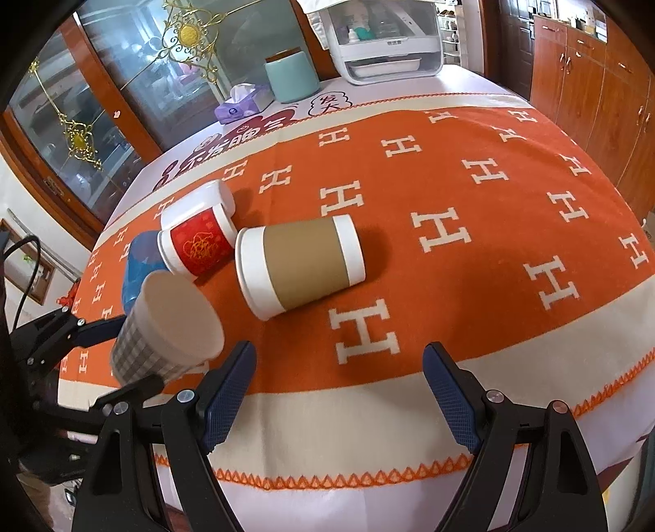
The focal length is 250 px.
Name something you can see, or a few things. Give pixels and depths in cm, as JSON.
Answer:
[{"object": "checked cup", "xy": [172, 327], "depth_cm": 12.8}]

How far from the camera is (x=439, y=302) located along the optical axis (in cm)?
18.6

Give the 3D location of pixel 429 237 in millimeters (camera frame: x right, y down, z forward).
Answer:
(83, -40, 216)

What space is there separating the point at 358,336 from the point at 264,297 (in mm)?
77

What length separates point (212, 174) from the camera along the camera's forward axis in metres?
0.395

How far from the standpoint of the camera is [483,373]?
0.150 meters

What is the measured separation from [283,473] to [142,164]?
3.723 feet

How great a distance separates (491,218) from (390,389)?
0.184 metres

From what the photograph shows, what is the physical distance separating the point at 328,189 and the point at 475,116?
28.7 cm

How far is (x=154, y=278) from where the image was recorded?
0.135m

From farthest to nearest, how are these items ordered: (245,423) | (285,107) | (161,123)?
(161,123) > (285,107) > (245,423)

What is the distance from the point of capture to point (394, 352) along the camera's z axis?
177 millimetres

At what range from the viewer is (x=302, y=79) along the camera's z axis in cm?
44.7

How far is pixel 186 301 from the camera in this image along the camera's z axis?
150mm

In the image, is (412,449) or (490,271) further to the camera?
(490,271)

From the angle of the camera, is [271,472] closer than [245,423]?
Yes

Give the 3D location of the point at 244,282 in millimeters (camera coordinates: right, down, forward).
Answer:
(-65, 0, 166)

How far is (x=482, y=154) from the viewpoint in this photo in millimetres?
253
